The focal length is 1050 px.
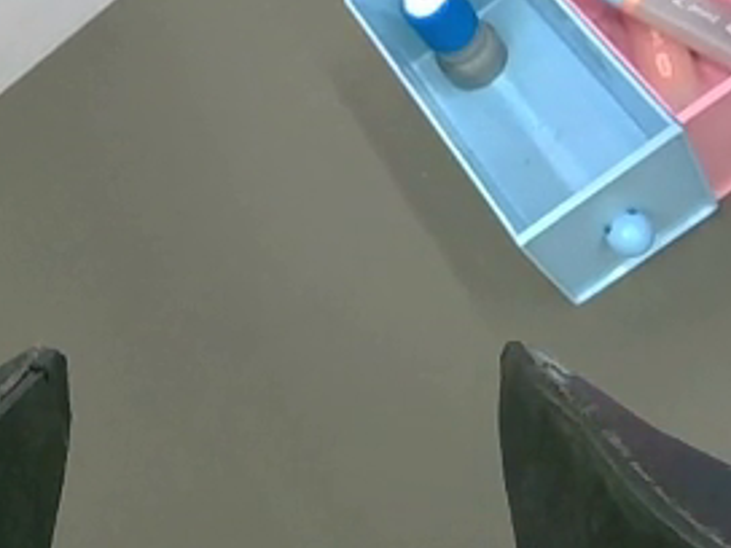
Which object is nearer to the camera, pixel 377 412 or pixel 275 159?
pixel 377 412

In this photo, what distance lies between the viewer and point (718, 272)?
45.4cm

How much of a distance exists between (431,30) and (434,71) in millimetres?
56

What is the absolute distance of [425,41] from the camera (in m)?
0.501

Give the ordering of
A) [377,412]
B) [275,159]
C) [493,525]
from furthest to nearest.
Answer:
[275,159], [377,412], [493,525]

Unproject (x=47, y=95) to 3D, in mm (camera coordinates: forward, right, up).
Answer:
(671, -210, 118)

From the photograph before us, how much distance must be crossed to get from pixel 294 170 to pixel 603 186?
206 millimetres

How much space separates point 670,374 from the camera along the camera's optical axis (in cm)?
44.7

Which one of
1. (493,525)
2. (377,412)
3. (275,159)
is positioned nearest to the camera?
(493,525)

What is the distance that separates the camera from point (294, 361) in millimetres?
521

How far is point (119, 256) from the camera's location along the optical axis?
0.594 meters

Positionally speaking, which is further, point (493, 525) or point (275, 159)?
point (275, 159)

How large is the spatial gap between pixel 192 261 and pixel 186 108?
10.2 centimetres

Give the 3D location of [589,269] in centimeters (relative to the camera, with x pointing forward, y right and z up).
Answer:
(45.5, 9.4, 0.2)

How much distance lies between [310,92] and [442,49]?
0.101m

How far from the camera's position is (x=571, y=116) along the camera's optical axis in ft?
1.657

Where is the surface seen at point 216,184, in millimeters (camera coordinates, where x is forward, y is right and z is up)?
(584, -84, 51)

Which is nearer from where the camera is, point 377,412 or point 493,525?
point 493,525

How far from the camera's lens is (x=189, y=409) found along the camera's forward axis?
1.759 ft

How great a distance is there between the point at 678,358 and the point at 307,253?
0.624 ft

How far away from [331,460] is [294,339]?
0.217 feet

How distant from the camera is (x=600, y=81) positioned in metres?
0.501

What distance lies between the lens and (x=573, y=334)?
46.9 centimetres
